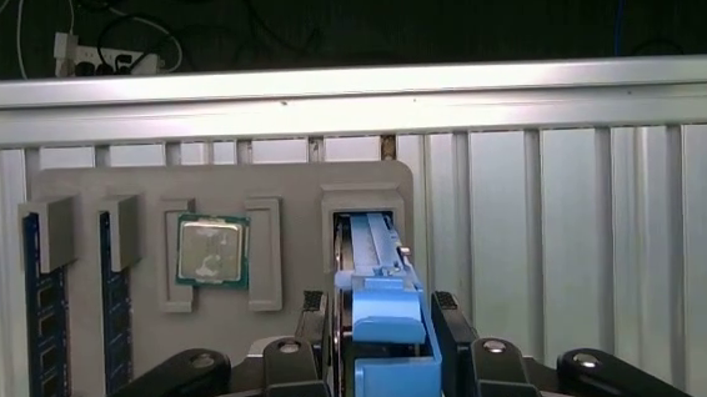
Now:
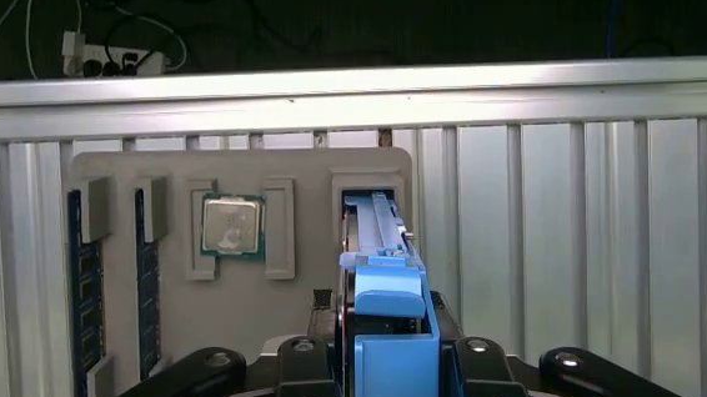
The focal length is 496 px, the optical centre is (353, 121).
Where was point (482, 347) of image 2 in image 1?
on the gripper
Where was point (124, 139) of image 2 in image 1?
[97, 146]
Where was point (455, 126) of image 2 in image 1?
[466, 132]
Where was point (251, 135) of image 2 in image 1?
[239, 142]
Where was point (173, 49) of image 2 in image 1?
[167, 50]
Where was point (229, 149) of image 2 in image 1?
[211, 161]
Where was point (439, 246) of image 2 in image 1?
[448, 265]
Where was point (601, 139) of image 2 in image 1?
[629, 144]
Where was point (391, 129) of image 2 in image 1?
[395, 134]
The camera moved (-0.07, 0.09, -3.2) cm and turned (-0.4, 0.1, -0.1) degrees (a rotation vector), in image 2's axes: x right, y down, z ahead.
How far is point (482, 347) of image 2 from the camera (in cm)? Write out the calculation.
In image 1: it moves with the camera, so can't triangulate
Estimated depth ≈ 11.0 cm
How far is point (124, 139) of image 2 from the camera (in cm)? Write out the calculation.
In image 1: (97, 146)
Lens distortion: small
Corrected for the turn = (97, 146) rotated by (0.4, -0.1, 0.1) degrees = (96, 142)
Shift in x = 96 - 124 = -28 px
Pixels from centre = 96 - 353 = -257 px
Depth = (focal length × move right - pixels from centre × move ahead) / shift = (496 × (-0.07) - (-257) × (-3.2)) / (-28) = (-34.72 - 822.4) / (-28) = -857.12 / (-28) = 30.6 cm
